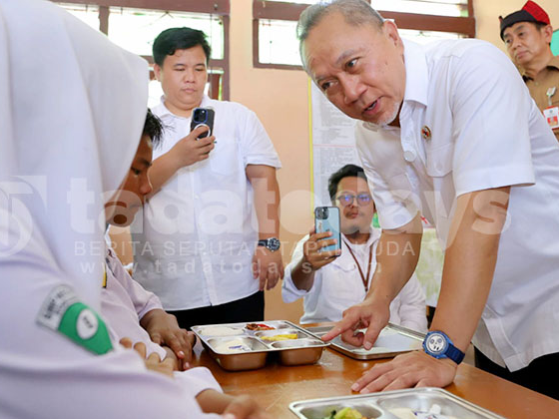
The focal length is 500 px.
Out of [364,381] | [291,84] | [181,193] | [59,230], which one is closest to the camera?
[59,230]

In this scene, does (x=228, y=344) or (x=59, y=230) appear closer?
(x=59, y=230)

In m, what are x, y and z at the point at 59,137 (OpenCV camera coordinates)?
(-0.27, -0.09, 0.58)

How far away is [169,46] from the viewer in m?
2.13

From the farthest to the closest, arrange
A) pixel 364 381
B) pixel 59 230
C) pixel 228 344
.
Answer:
pixel 228 344 > pixel 364 381 > pixel 59 230

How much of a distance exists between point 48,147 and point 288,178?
10.4 feet

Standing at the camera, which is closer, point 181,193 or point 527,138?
point 527,138

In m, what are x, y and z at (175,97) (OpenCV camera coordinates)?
(-0.47, -0.50, 2.19)

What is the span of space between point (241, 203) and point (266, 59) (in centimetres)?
191

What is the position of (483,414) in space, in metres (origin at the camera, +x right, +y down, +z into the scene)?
(0.33, 0.33, 0.84)

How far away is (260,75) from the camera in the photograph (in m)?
3.65

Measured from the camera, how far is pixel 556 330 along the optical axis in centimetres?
126

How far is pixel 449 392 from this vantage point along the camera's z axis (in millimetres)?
960

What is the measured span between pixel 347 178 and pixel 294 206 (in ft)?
3.63

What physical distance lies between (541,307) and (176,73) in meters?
1.63

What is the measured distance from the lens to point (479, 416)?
0.84 meters

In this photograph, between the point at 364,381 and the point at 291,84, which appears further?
the point at 291,84

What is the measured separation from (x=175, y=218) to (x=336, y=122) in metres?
2.12

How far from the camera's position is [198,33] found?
218cm

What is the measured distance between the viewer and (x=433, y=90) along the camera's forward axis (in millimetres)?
1272

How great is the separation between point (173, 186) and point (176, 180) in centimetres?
3

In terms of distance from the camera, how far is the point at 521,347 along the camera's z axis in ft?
4.37

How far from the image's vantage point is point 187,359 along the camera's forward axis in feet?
3.86
